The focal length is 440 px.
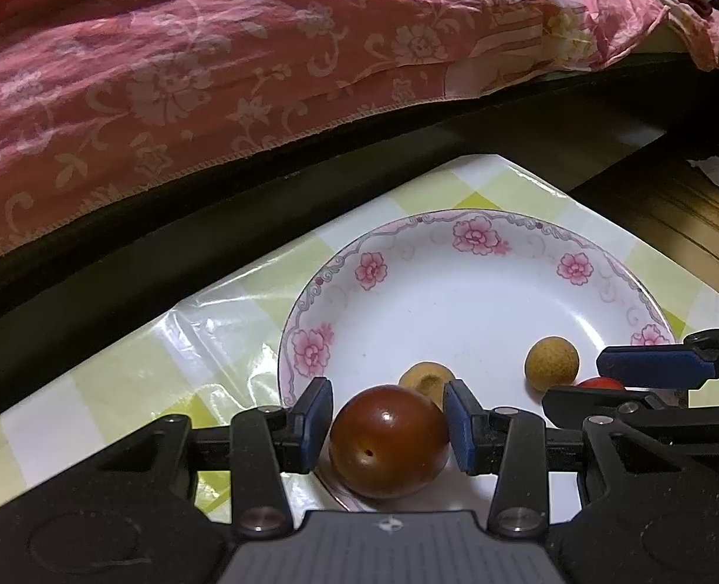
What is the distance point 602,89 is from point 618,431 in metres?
0.486

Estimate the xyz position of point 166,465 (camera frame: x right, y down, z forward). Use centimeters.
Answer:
(-3.7, 3.3, 7.4)

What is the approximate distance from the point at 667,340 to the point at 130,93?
284 mm

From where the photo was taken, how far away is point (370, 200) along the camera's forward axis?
28.6 cm

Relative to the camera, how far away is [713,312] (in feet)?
0.690

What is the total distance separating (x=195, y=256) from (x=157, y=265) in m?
0.023

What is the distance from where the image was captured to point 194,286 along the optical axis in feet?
0.792

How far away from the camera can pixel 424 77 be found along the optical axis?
0.878 feet

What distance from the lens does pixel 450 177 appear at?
300 millimetres

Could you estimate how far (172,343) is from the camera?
0.215m

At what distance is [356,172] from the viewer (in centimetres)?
27.3

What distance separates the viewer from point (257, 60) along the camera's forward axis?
20.5 centimetres

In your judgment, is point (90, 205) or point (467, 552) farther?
point (90, 205)

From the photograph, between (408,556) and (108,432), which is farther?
(108,432)

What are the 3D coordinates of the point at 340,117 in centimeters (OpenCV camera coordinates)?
(-1.2, -10.5, 24.8)

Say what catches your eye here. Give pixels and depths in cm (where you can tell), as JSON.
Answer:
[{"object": "dark brown-red round fruit", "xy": [389, 444], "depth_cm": 13.1}, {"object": "tan fruits", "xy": [430, 382]}, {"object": "table", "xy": [122, 379], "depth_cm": 20.0}, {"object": "small red tomato", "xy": [600, 383]}, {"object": "pink floral quilt", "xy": [210, 56], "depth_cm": 19.0}]

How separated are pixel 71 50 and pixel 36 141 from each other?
0.048 meters

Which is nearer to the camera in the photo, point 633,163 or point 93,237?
point 93,237
